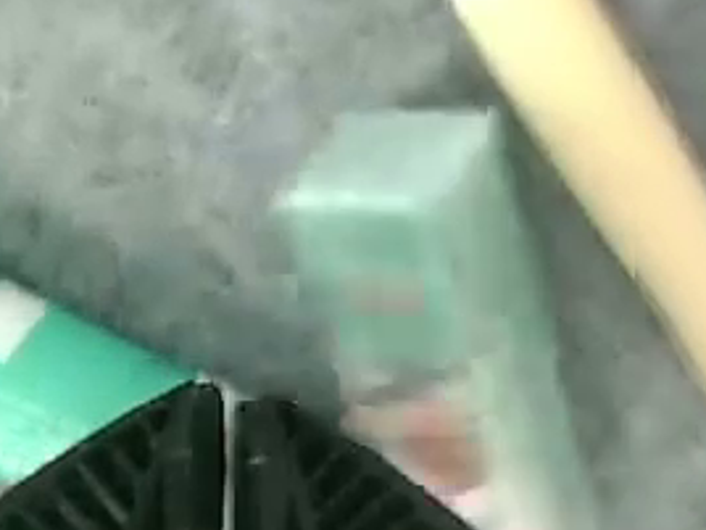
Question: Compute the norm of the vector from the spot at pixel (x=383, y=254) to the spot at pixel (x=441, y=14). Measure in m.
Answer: ~0.024 metres

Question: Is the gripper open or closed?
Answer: The gripper looks closed or nearly closed, with its two black fingers almost touching.

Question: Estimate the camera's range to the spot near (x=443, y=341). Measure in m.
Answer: Its depth is about 0.110 metres.

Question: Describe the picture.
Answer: A blurry close-up shows black gripper fingers near a pale green box with a reddish patch, with a green and white object on the left and a cream-colored bar at the upper right, all on a mottled gray surface.

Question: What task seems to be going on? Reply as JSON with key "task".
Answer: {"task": "possibly moving toward or handling a green box on a gray surface"}

